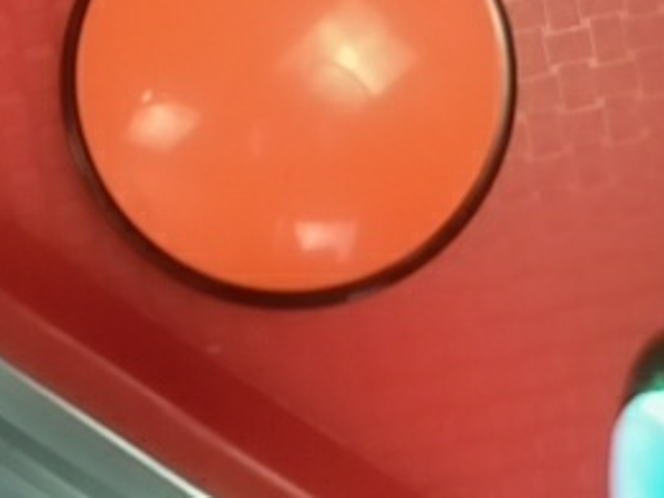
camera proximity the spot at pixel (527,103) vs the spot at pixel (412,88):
The spot at pixel (412,88)
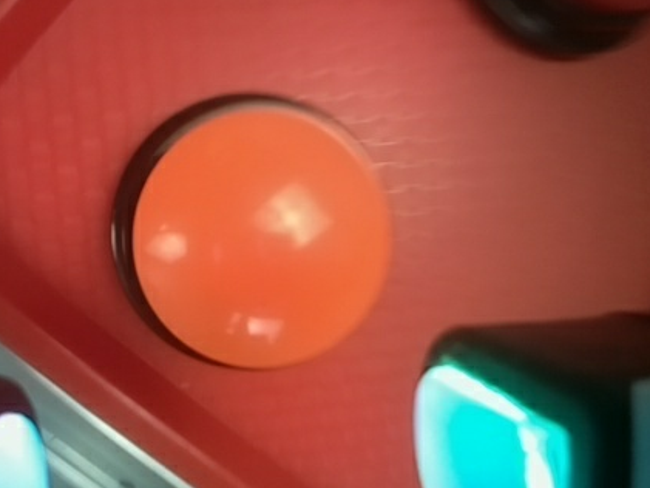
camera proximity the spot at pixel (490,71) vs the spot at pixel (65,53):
The spot at pixel (65,53)
